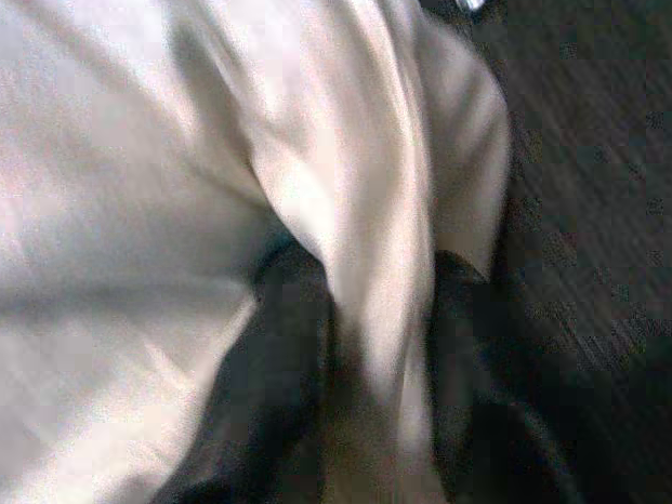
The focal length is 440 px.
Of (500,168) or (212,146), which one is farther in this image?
(500,168)

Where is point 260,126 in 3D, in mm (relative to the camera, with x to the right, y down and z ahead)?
(-14, -23, 79)

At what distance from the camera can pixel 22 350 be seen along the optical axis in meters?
0.084

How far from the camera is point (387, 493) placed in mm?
74

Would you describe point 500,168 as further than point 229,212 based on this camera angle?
Yes

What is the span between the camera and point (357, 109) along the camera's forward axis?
77 mm

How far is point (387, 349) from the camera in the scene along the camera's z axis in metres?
0.071

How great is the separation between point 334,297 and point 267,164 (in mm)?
28

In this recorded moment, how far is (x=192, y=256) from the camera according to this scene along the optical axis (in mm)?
82

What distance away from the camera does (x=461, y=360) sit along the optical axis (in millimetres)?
62

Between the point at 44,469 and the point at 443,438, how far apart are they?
8.0 cm

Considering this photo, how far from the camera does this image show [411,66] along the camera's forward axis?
0.082 meters

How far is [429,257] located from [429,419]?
26 millimetres

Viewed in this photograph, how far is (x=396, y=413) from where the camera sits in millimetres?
72

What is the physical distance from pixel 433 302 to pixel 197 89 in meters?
0.056

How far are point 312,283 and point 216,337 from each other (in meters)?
0.028

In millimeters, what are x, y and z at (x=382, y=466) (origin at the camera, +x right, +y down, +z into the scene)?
(8, 36, 74)

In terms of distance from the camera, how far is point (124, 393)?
0.287ft

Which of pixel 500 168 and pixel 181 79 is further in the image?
pixel 500 168

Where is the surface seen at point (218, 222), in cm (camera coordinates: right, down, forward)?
(-2.2, -0.5, 8.2)
